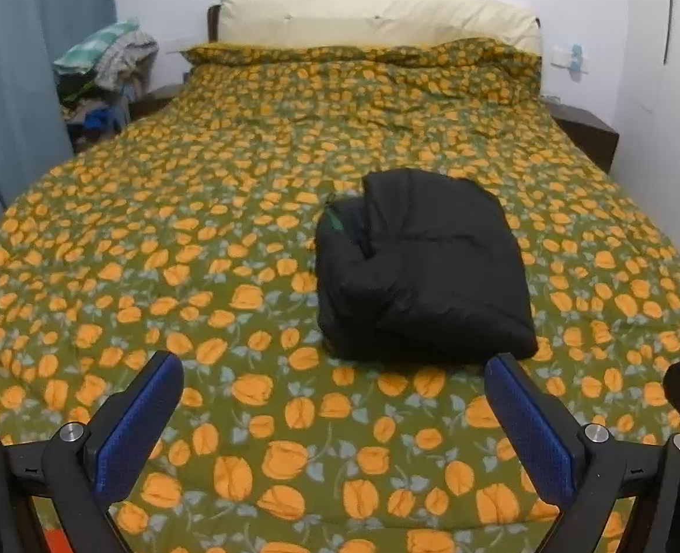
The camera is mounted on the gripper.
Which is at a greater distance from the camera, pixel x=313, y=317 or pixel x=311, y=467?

From the camera's viewpoint, the farther of pixel x=313, y=317 and pixel x=311, y=467 is pixel x=313, y=317.

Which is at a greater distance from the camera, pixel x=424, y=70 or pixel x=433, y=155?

From the camera's viewpoint, the farther of pixel x=424, y=70 and pixel x=433, y=155 is pixel x=424, y=70.

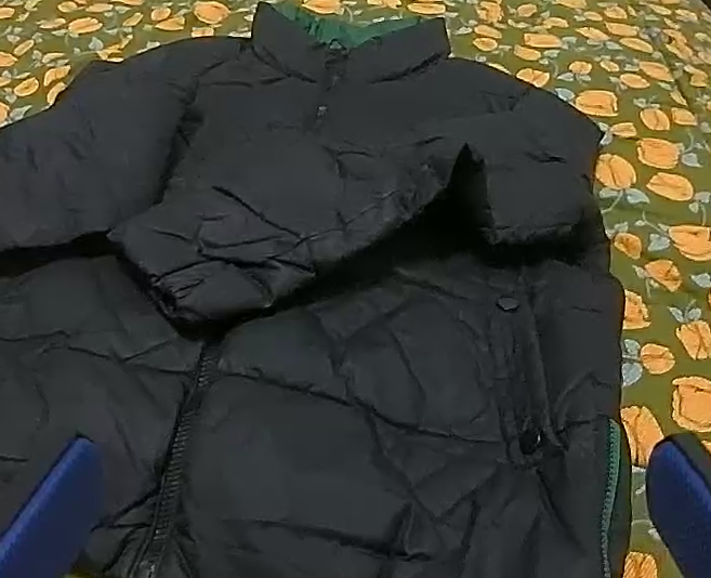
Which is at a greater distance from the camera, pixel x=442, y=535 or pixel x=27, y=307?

From the camera's viewpoint, the farther of pixel x=442, y=535 and pixel x=27, y=307 is pixel x=27, y=307.

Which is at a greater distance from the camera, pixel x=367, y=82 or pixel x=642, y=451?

From the camera's viewpoint, the farther of pixel x=367, y=82 and pixel x=642, y=451 is pixel x=367, y=82.

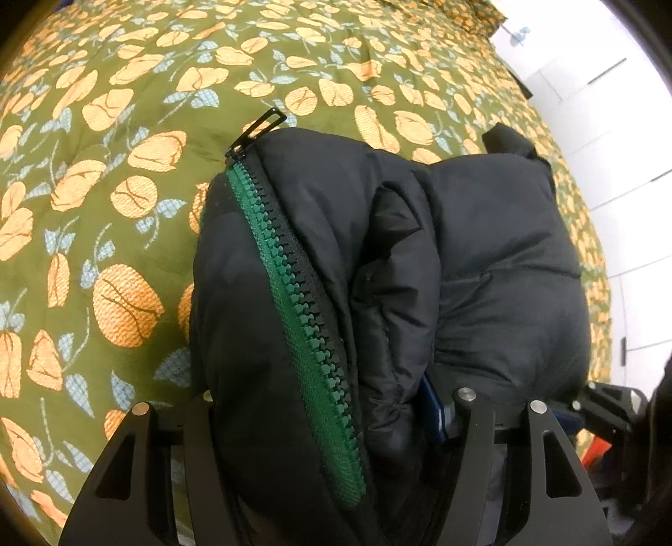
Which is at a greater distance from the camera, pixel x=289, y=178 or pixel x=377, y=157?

From the camera's viewpoint, the farther of pixel x=289, y=178 and pixel x=377, y=157 is pixel x=377, y=157.

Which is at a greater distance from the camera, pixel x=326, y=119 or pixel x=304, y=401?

From the camera's viewpoint, the farther of pixel x=326, y=119 and pixel x=304, y=401 is pixel x=326, y=119.

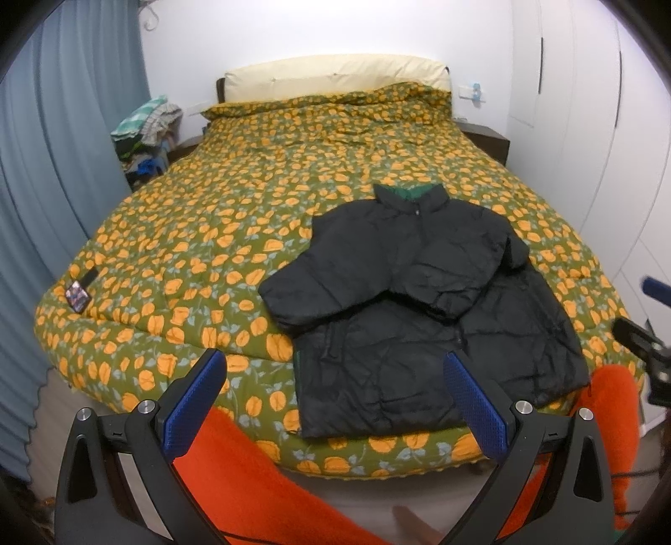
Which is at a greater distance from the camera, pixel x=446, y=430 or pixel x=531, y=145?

From the camera's viewpoint, the farther of pixel x=446, y=430 and pixel x=531, y=145 is pixel x=531, y=145.

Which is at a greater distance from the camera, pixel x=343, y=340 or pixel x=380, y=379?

From the camera's viewpoint, the farther of pixel x=343, y=340 and pixel x=380, y=379 is pixel x=343, y=340.

